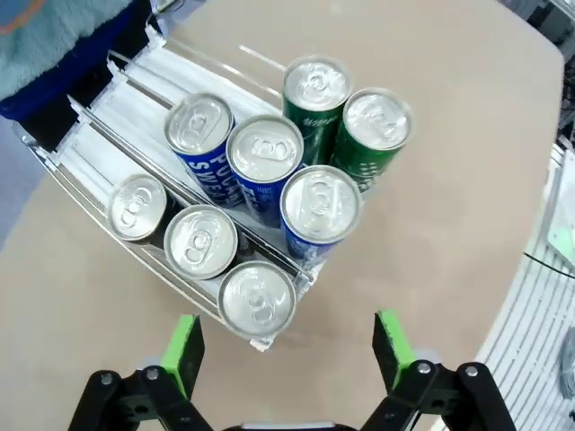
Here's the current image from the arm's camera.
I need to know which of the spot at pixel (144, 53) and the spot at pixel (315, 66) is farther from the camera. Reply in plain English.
The spot at pixel (144, 53) is further.
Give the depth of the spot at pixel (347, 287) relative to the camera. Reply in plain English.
332 mm from the camera.
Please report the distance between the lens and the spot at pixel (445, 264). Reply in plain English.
Roughly 338 mm.
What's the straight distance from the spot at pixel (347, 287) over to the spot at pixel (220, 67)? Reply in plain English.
Just about 317 mm.
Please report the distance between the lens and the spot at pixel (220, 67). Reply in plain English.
Roughly 390 mm from the viewpoint.
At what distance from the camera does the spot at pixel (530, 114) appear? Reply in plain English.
393 mm, roughly.
